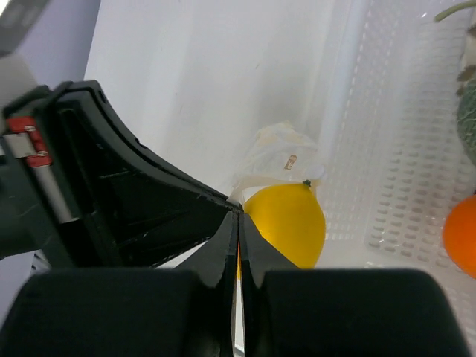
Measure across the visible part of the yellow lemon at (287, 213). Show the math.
Real span: about 5.6 cm
Edge pixels: (269, 187), (318, 256)
Apparent span = sqrt((318 - 269)^2 + (256 - 187)^2) = 85 px
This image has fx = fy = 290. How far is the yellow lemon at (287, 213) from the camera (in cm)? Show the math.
Depth = focal length * real span / apparent span = 290 * 5.6 / 85 = 19.1 cm
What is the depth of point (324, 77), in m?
0.369
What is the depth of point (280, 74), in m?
0.403
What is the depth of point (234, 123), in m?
0.435
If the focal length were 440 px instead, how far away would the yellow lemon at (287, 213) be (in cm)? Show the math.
Depth = focal length * real span / apparent span = 440 * 5.6 / 85 = 29.0 cm
